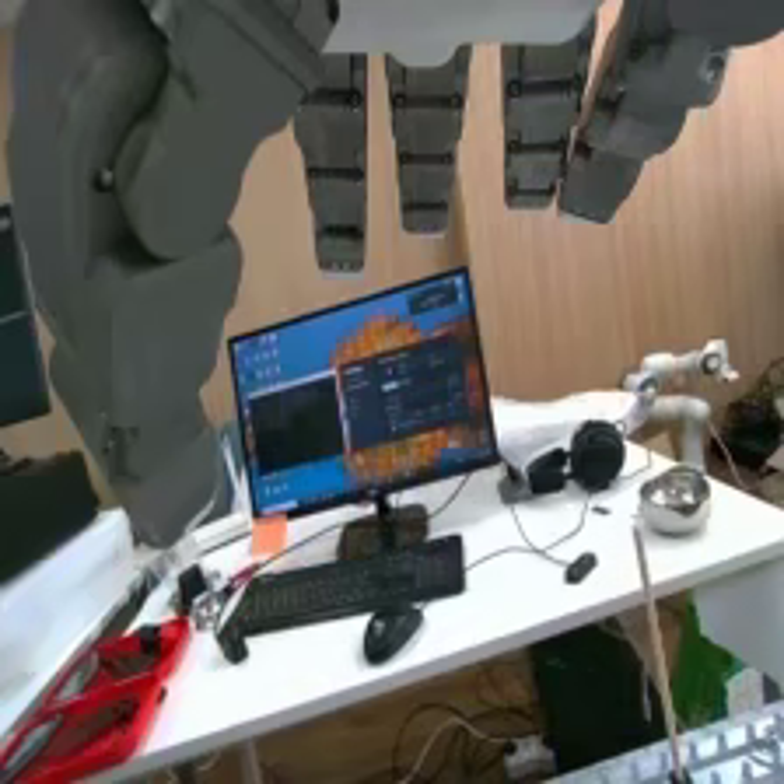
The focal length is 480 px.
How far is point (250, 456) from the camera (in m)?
1.061
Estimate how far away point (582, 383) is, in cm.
259.5
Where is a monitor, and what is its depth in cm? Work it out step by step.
Pixel: (379, 397)
Edge pixels: (239, 419), (484, 380)
Apparent span = sqrt((484 - 239)^2 + (419 - 380)^2) = 248 px
Physical span ≈ 54.0 cm
Depth = focal length * physical span / apparent span = 480 * 54.0 / 248 = 104.5 cm
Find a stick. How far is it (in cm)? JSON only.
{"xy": [659, 663], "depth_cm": 30.8}
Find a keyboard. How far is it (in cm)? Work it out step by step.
Pixel: (432, 568)
Edge pixels: (236, 609), (463, 563)
Apparent span = sqrt((463 - 236)^2 + (609 - 563)^2) = 232 px
Physical span ≈ 43.5 cm
Depth = focal length * physical span / apparent span = 480 * 43.5 / 232 = 90.0 cm
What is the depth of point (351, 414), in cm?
103.7
